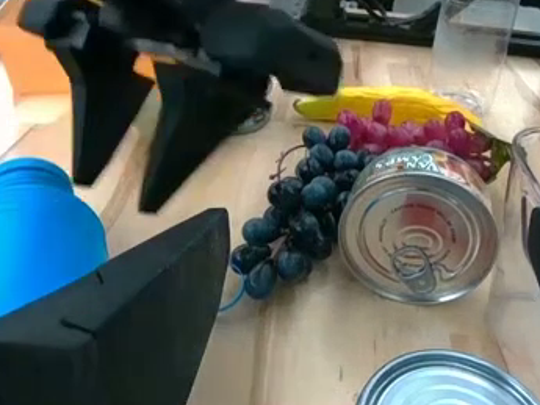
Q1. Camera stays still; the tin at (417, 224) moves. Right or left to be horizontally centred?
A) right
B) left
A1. B) left

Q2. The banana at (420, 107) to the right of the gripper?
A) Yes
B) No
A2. A) Yes

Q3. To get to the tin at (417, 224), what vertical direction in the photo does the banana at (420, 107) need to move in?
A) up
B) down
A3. B) down

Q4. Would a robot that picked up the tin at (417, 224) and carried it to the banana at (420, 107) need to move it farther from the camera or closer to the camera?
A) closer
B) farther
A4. B) farther

